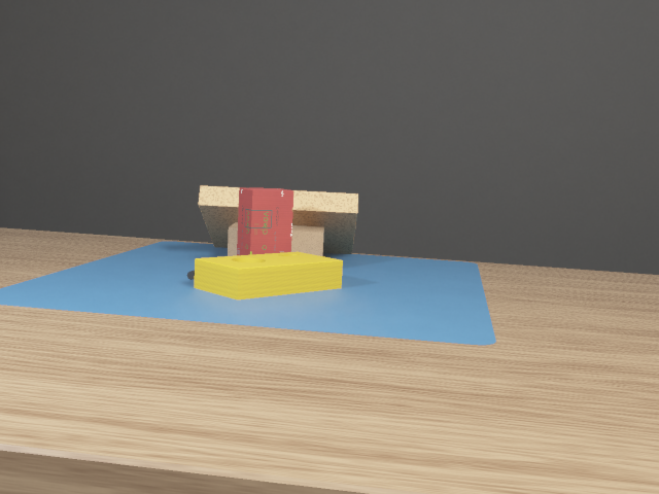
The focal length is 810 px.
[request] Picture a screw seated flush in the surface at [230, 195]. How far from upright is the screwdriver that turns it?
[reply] 65 deg
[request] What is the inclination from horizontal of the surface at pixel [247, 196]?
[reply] 90 deg
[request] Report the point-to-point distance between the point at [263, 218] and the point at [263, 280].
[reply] 11cm
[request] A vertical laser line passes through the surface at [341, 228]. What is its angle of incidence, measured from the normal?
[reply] 25 deg
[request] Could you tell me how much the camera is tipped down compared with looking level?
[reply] 7 deg
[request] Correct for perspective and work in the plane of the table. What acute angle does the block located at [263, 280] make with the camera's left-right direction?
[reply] 44 deg
